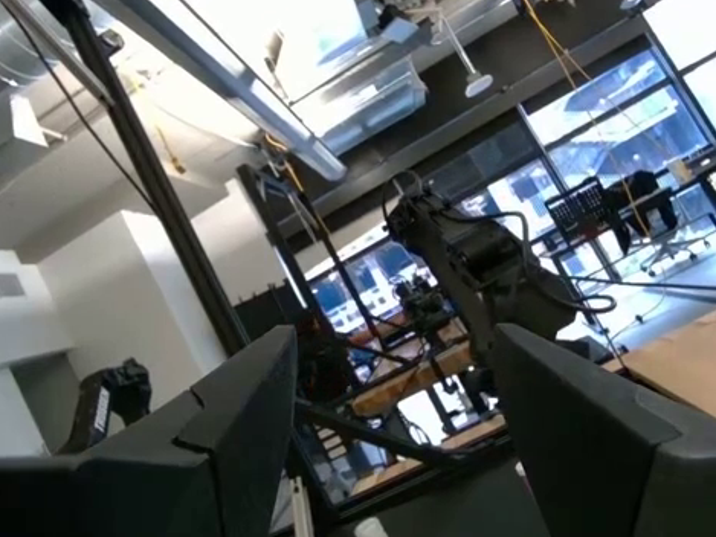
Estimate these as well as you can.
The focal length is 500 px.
Is point (561,368) further back in the scene than point (606,23)? Write 1 for yes and 0 for no.
0
Is point (658,427) further back in the scene than point (683,138)? Write 1 for yes and 0 for no.
0
Is point (669,302) further back in the scene than point (118,279)? Write 1 for yes and 0 for no.
0
Compute the norm of the vector from point (606,23) to point (118,279). Reply in plain English.
The distance from point (606,23) to point (118,279) is 4.26 m.
What is the true 3D distance from point (536,177) to point (683,138)? Reply in plain English.
The Euclidean distance from point (536,177) to point (683,138) measures 1.08 m.
Report the depth value at point (536,177). Reply in plain English.
In this image, the depth of point (536,177) is roughly 3.94 m.
